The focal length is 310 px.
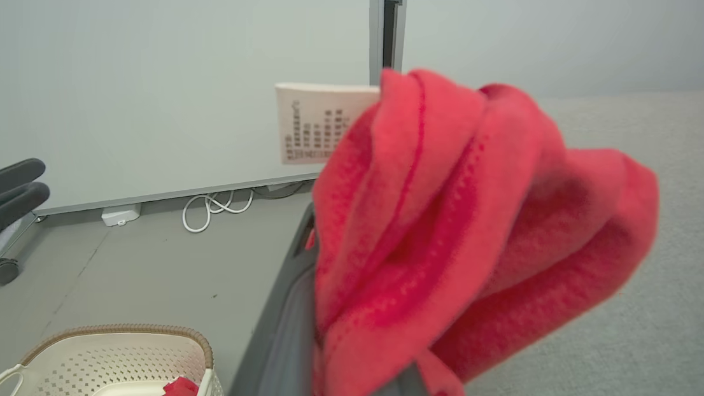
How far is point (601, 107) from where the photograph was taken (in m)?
0.452

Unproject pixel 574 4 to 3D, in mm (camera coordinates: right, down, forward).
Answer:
(472, -412, 658)

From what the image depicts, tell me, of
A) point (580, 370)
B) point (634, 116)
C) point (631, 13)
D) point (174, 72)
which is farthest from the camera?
point (631, 13)

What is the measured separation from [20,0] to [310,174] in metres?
0.664

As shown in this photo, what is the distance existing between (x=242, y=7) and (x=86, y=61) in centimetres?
33.3

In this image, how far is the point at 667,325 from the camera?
0.660ft

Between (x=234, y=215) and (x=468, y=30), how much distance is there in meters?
0.715

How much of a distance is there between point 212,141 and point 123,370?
489 mm

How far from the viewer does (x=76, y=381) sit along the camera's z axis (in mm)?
443

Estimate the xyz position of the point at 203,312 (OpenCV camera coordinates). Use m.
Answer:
(-0.299, 0.231, 0.605)

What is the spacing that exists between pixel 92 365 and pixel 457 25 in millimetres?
910

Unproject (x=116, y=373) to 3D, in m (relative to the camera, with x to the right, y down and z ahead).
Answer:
(-0.384, 0.287, 0.471)

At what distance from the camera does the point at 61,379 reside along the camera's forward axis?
42.4 centimetres

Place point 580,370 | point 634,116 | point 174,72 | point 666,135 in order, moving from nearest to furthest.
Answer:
point 580,370, point 666,135, point 634,116, point 174,72

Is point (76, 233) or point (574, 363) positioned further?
point (76, 233)

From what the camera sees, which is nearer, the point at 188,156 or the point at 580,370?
the point at 580,370

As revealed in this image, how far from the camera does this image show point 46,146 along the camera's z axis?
653 mm

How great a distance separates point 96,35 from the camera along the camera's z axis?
1.784 feet

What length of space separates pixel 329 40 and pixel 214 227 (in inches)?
21.10

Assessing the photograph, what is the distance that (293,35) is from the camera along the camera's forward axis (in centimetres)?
61.3

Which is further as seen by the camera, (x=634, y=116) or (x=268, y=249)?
(x=268, y=249)

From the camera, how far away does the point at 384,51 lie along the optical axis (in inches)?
26.50

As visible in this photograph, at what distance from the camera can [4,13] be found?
48.8cm
